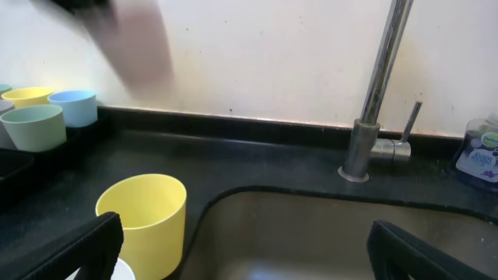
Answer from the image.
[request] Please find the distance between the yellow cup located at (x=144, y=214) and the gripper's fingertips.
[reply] 8.0 inches
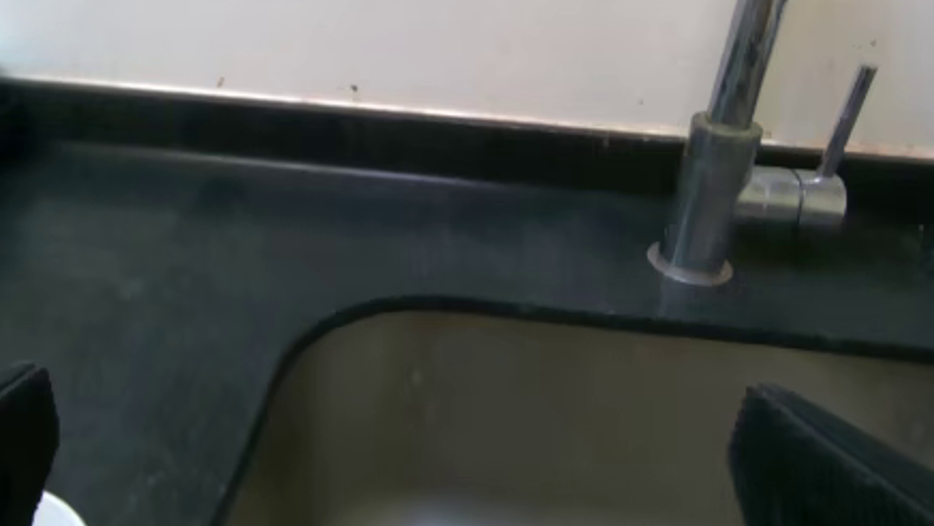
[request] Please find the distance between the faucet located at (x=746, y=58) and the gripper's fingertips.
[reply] 12.4 inches
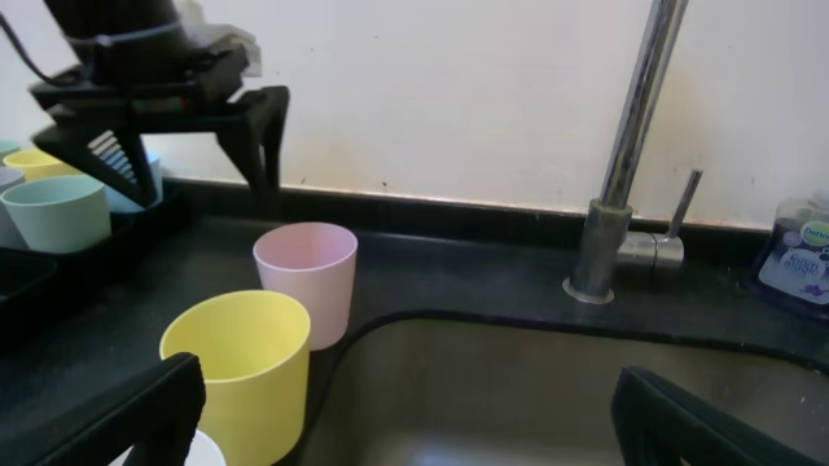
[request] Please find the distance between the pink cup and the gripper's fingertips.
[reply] 7.9 inches
